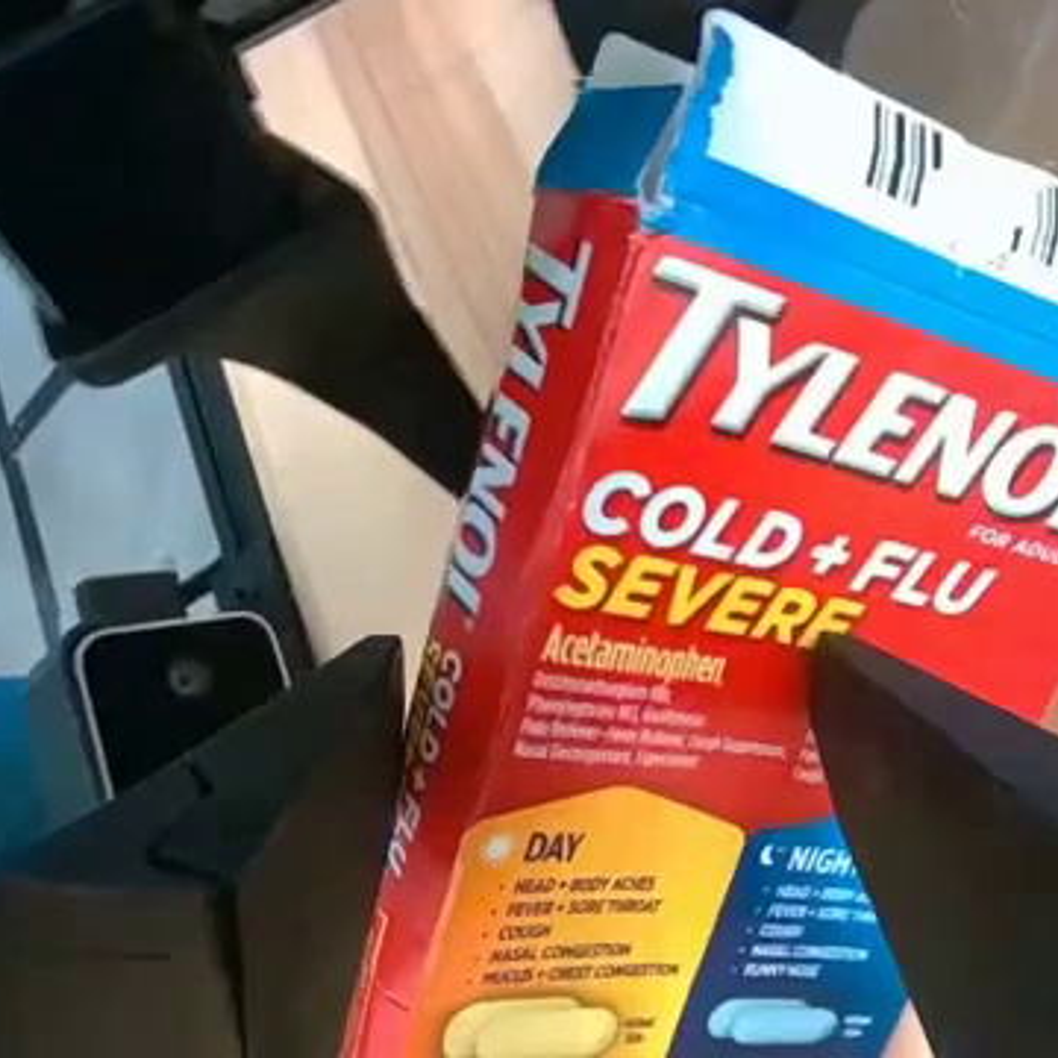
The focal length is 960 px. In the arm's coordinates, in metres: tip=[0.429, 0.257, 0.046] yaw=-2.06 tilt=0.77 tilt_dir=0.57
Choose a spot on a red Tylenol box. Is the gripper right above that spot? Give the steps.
Red Tylenol box: pixel (783, 592)
Spot straight below the gripper: (634, 694)
Offset right in the picture ≈ 0.019 m
Offset up in the picture ≈ 0.013 m
Picture right, in the arm's axes = (cos(yaw), sin(yaw)) = (cos(-2.06), sin(-2.06)) = (-0.470, -0.883)
Picture up, in the arm's axes = (-sin(yaw), cos(yaw)) = (0.883, -0.470)
Move = offset right * picture right + offset up * picture up = 0.019 * (-0.470, -0.883) + 0.013 * (0.883, -0.470) = (0.003, -0.023) m
Goal = tip + move = (0.429, 0.257) + (0.003, -0.023) = (0.432, 0.234) m
Length of the move = sqrt(0.003^2 + (-0.023)^2) = 0.023 m
Lined up (within 0.02 m)? 0.023 >= 0.02, so no
